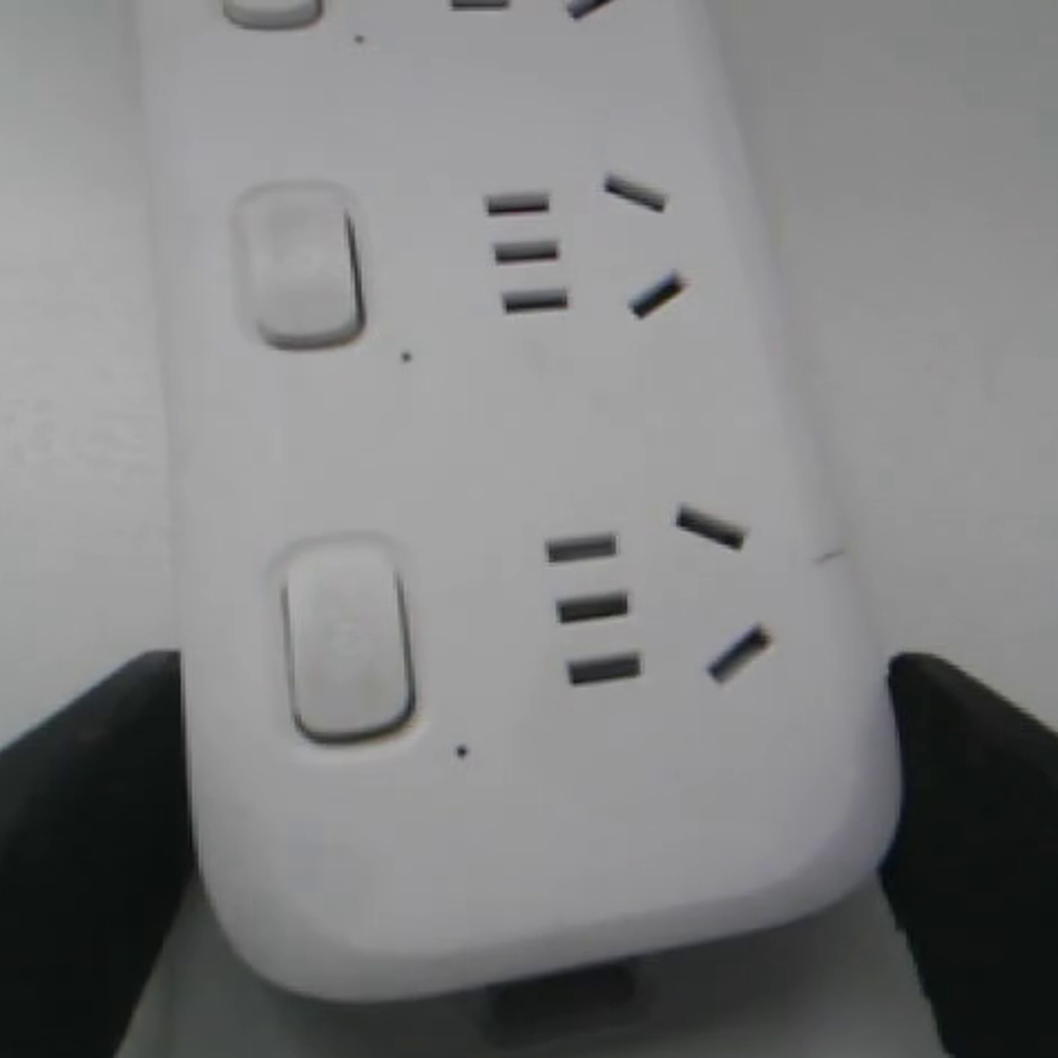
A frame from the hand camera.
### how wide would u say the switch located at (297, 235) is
I'd estimate 0.4 inches.

